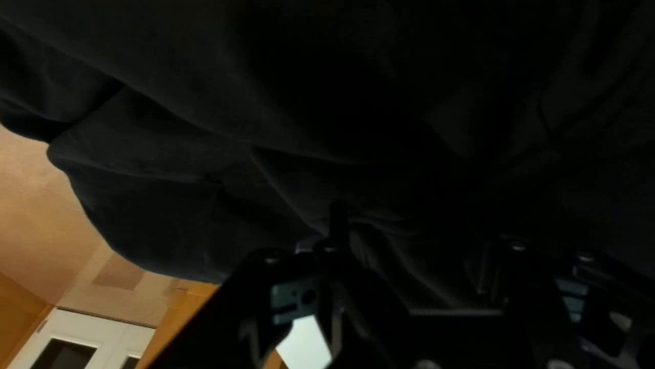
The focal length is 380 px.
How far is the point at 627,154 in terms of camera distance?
14.7 centimetres

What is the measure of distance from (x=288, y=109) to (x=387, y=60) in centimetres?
4.3

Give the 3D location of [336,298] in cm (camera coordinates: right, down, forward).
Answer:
(0.2, 3.0, 10.1)

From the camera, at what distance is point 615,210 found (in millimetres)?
156

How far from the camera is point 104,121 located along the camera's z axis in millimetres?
212

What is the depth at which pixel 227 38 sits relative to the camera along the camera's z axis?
0.472 ft

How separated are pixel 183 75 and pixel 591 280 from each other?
0.541 feet

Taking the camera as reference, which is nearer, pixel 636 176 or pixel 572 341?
pixel 572 341

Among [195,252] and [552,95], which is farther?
[195,252]

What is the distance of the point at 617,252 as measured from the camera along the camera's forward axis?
0.528 feet

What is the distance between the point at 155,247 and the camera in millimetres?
278

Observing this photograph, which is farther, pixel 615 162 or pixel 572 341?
pixel 615 162

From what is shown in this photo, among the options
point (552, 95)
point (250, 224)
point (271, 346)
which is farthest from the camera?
point (250, 224)

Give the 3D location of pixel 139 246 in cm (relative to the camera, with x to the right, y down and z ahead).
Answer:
(-14.3, 4.5, 28.2)

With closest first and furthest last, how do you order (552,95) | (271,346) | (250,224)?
(271,346)
(552,95)
(250,224)

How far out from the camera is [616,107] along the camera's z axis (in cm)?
13.6

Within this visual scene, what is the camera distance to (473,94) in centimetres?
14.3

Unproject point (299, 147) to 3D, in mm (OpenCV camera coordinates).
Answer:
(-13, -16, 157)

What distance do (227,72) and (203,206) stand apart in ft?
0.433

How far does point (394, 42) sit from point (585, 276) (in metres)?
0.098

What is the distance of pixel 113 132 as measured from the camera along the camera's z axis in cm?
21.3

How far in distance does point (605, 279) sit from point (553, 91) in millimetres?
69

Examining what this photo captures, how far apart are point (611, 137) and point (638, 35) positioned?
0.129 feet
